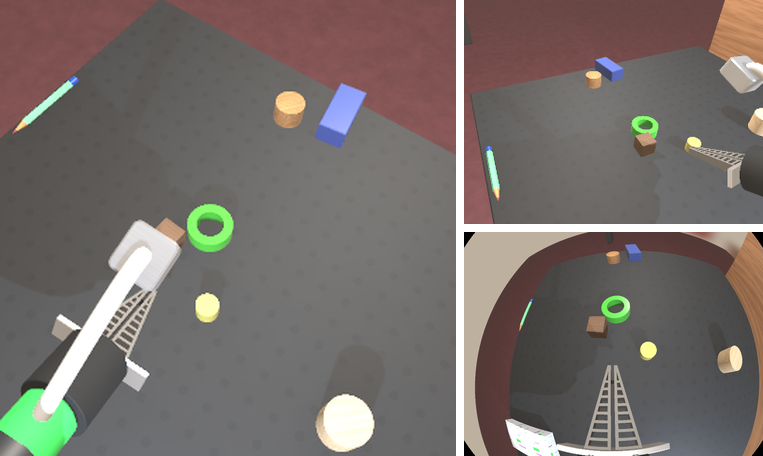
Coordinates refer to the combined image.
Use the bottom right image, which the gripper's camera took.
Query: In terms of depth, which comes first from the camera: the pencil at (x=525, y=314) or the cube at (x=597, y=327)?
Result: The cube is closer.
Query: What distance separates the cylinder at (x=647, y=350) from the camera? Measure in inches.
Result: It's 6.3 inches away.
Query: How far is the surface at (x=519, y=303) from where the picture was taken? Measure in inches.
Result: It's 62.2 inches away.
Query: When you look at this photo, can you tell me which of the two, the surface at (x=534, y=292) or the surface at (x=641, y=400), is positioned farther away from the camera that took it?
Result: It would be the surface at (x=534, y=292).
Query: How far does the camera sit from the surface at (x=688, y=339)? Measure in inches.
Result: Somewhere near 6.8 inches.
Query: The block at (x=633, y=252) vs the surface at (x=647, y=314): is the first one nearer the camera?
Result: No.
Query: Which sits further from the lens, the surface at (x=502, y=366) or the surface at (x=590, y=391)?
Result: The surface at (x=502, y=366), I'd say.
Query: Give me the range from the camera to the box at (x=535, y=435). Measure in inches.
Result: About 5.0 inches from the camera.
